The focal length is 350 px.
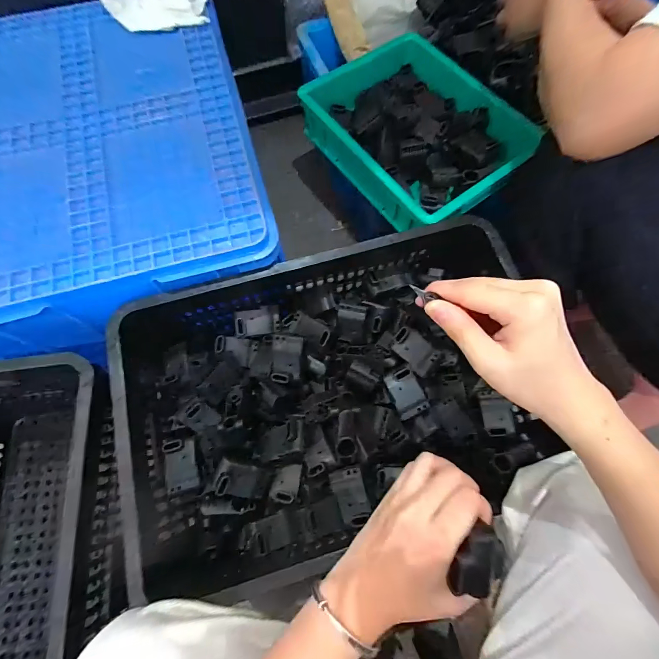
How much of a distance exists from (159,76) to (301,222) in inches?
14.51

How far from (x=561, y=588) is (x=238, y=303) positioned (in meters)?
0.49

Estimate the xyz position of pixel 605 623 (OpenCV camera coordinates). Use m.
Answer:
(0.227, 0.242, 0.285)

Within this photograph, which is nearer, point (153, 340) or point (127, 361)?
point (127, 361)

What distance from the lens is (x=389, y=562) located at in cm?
23.1

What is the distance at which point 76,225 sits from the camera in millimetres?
453

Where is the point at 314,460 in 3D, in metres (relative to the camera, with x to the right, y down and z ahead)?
(-0.021, 0.176, 0.466)

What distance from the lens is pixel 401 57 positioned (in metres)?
0.61

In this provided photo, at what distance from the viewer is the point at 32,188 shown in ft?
1.54

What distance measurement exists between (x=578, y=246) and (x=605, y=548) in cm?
36.3

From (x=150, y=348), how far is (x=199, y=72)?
0.43 metres

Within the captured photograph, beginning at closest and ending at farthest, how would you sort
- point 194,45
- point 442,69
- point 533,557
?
point 533,557 < point 194,45 < point 442,69

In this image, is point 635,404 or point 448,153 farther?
point 635,404

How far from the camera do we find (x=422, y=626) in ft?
1.98

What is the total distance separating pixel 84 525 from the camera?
1.263 ft

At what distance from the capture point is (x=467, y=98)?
598 millimetres

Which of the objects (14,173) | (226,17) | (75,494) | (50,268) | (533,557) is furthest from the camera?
(226,17)

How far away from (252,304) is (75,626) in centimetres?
40.9

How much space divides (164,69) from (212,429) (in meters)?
0.55

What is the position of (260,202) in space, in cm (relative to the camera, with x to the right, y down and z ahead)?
(-9.2, -17.0, 46.5)

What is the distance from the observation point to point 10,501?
0.63 m

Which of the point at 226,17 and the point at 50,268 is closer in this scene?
the point at 50,268

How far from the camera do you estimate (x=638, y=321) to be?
1.496 ft
